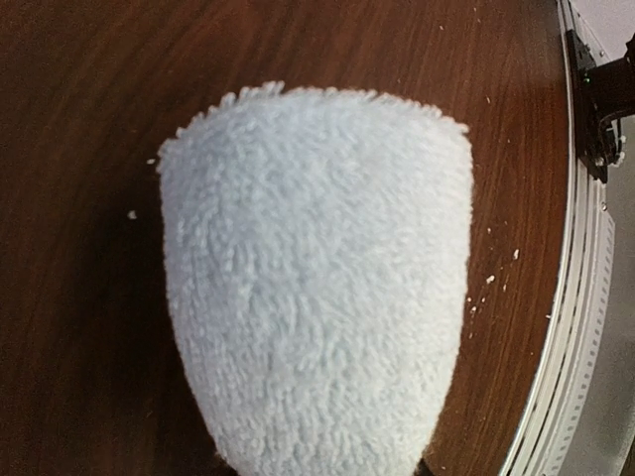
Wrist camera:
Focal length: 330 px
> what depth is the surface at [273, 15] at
Around 0.134 metres
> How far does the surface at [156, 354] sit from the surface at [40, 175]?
Around 0.083 metres
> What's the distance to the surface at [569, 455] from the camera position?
Around 0.244 metres
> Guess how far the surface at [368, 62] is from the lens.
Around 0.154 metres
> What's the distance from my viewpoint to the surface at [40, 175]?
Around 0.093 metres
